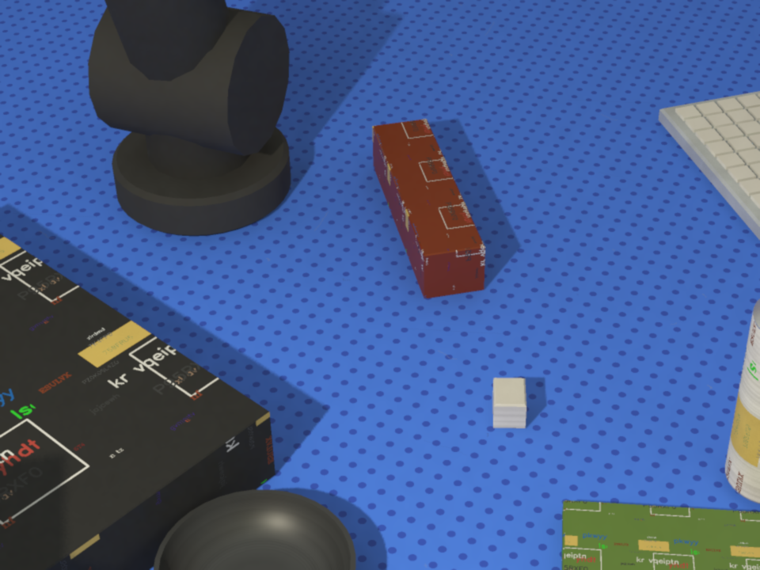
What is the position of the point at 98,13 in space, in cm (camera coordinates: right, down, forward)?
(-27.1, -26.1, 139.7)

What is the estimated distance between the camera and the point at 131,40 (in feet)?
3.344

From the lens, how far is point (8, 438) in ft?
2.822

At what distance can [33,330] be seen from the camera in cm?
93.8

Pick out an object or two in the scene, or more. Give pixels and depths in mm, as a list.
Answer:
- block (509, 403): 925 mm

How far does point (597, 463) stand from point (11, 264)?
418 millimetres

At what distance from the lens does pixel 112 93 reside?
1067 millimetres

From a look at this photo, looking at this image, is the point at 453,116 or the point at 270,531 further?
the point at 453,116

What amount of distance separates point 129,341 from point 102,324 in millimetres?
27

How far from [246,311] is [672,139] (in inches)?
15.79

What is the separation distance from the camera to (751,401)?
83.9 centimetres

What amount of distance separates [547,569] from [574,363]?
18.3cm

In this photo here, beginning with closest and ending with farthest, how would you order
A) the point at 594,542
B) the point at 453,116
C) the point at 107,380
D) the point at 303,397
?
1. the point at 594,542
2. the point at 107,380
3. the point at 303,397
4. the point at 453,116

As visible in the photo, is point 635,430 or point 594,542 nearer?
point 594,542

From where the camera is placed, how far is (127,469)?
837 mm

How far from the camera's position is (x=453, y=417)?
0.947m

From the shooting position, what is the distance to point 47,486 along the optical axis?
0.828 meters

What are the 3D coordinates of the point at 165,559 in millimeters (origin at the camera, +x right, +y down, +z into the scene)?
(-123, 157, 827)
